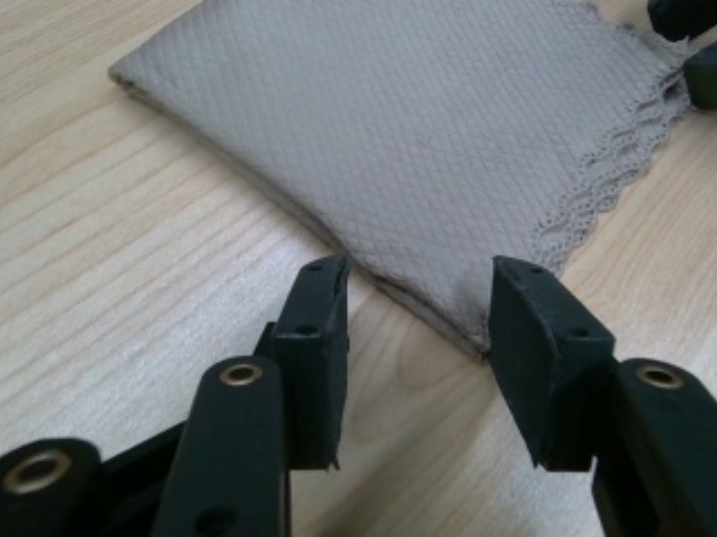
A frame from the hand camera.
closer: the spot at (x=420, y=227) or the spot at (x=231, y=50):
the spot at (x=420, y=227)
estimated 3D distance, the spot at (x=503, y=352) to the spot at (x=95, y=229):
10.0 centimetres
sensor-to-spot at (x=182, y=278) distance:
11.6 centimetres
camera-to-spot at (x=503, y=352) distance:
8.7 centimetres
